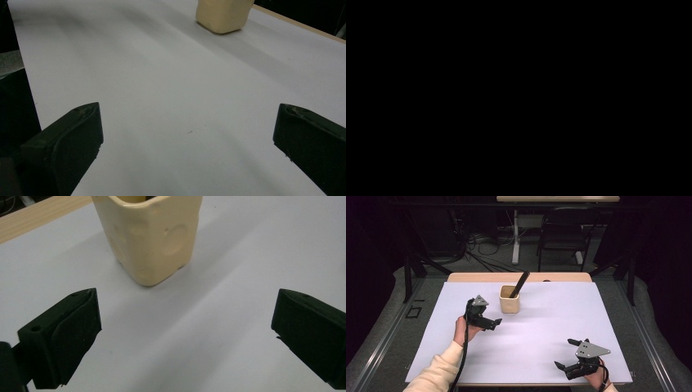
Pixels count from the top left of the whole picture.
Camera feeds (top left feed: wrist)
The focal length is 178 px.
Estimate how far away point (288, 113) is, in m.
0.08
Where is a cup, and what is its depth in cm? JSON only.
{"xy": [223, 15], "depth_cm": 30.6}
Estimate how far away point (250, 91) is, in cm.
22.9
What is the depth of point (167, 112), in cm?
19.6
